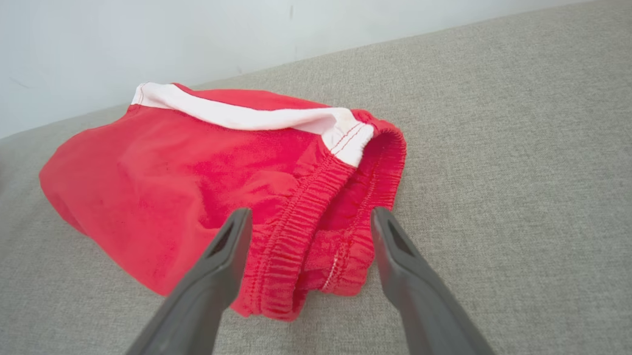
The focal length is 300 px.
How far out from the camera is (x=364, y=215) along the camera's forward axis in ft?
0.522

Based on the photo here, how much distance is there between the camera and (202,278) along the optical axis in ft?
0.248

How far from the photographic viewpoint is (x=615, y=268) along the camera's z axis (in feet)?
0.402

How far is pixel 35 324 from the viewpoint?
18.4 cm

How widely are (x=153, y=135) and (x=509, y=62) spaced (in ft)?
0.981

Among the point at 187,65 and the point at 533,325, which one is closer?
the point at 533,325

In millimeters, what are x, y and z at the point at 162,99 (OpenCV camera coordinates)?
(-153, -78, 300)

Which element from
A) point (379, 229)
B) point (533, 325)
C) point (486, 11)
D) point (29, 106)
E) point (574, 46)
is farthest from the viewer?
point (29, 106)

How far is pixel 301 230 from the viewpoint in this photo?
140mm

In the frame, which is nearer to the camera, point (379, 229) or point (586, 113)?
point (379, 229)

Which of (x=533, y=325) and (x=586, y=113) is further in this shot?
(x=586, y=113)

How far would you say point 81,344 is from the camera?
0.167 m

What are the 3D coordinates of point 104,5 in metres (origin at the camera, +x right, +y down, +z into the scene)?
(-0.306, -0.250, 0.428)

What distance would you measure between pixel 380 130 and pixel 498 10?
364 millimetres

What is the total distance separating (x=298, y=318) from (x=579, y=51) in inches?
10.67

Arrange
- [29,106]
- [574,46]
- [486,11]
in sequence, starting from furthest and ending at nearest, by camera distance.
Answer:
[29,106]
[486,11]
[574,46]

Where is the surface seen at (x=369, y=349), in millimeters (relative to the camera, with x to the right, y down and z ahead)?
(23, 76, 129)

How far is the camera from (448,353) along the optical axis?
2.34 inches

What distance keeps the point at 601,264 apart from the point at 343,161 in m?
0.125

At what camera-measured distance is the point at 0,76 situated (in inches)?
21.22

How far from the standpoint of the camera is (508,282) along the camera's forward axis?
0.130 metres

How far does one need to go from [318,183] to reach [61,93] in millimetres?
653
